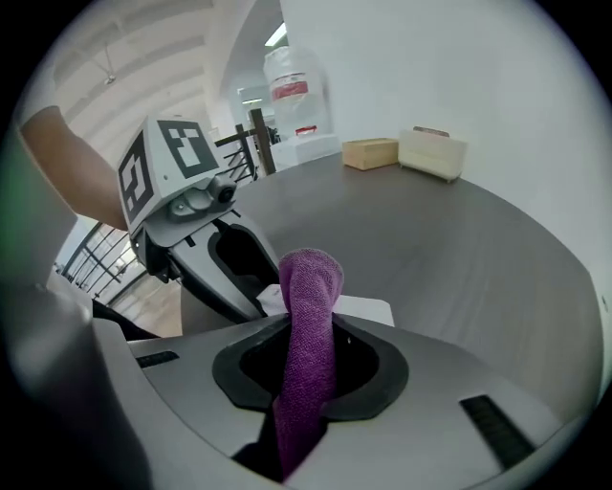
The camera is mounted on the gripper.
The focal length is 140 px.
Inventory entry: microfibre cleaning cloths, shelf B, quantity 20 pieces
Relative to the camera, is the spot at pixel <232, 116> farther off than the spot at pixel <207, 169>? yes
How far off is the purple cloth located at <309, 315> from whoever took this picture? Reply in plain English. It's roughly 3.3 inches from the lens.
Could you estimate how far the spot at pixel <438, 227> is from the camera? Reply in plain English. 8.1 inches.
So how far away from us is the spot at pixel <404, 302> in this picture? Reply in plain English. The depth is 5.4 inches.
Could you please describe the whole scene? A gripper in the foreground holds a purple cloth over a dark grey table, with another grey gripper device carrying a marker cube and a person's arm at the left. Two small boxes, one tan and one cream, sit at the far side of the table near a white wall. Behind them are a large clear jug, railings and a bright room with a white ceiling.
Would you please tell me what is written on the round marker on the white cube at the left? The black-and-white markers on the white cube are square rather than round, and they show blocky patterns instead of writing.
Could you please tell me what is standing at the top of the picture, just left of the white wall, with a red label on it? A large clear water jug
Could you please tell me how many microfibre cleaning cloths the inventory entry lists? The entry lists 20 pieces.
